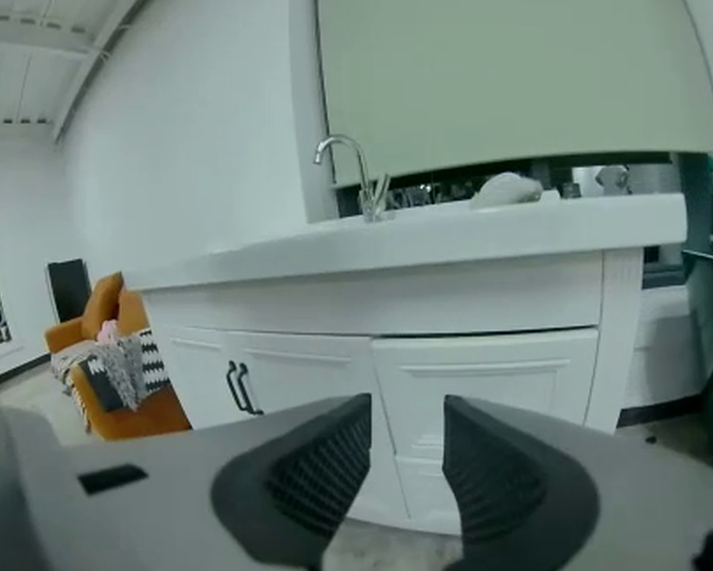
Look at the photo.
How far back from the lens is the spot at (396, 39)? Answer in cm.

Approximately 68.5 centimetres.

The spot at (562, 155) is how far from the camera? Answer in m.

Approximately 0.587 metres.

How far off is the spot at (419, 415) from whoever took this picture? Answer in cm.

Approximately 31.8 centimetres.

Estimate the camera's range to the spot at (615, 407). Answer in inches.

Approximately 8.4 inches.

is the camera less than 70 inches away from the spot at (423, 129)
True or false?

True.

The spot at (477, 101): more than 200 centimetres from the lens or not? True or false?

False.

